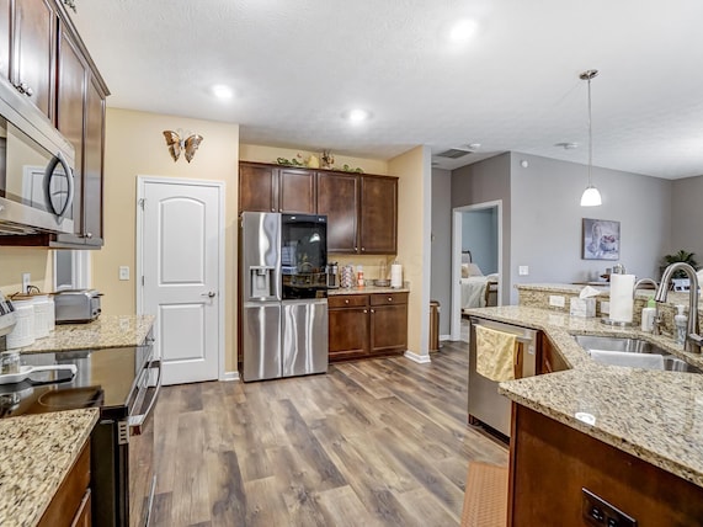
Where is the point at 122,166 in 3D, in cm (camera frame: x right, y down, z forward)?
(-220, -93, 342)

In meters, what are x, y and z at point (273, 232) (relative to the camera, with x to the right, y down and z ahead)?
(-0.81, -0.32, 3.73)

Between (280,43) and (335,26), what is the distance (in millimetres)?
410

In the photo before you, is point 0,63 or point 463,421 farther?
point 463,421

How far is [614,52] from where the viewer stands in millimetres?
2467

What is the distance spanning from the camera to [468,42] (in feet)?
7.68

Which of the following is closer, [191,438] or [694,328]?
[694,328]

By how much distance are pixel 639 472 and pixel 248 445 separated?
2280 mm

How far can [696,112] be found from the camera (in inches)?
137

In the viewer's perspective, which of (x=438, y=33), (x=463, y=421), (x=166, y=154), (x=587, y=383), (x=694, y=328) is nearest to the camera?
(x=587, y=383)

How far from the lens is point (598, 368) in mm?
1377

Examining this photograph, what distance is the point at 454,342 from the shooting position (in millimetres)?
5518

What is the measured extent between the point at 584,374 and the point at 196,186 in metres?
3.57

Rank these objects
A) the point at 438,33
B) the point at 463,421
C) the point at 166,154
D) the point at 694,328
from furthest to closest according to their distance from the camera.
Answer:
the point at 166,154
the point at 463,421
the point at 438,33
the point at 694,328

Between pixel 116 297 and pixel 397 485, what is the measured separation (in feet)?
9.84

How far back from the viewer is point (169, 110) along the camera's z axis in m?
3.43

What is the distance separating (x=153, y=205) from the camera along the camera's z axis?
3509 millimetres

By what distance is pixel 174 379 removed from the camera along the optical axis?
3.56 meters

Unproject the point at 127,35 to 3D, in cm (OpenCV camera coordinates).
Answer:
(-144, -146, 229)

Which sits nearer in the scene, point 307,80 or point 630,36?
point 630,36

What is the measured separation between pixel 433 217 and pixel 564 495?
4.81 meters

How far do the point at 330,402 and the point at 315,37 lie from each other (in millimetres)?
2838

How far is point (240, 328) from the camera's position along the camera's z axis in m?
3.93
